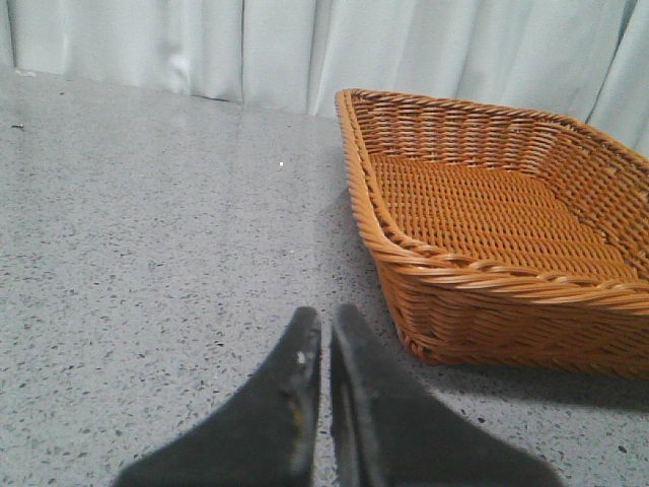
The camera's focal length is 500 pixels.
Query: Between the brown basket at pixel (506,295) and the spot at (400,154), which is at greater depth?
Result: the spot at (400,154)
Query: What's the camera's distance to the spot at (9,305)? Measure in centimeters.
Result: 23.1 centimeters
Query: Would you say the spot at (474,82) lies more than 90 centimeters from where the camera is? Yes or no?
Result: no
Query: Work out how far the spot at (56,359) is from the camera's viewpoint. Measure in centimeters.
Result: 20.7 centimeters
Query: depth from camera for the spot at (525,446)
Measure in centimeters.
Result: 20.2 centimeters
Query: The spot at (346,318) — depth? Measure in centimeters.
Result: 10.4 centimeters
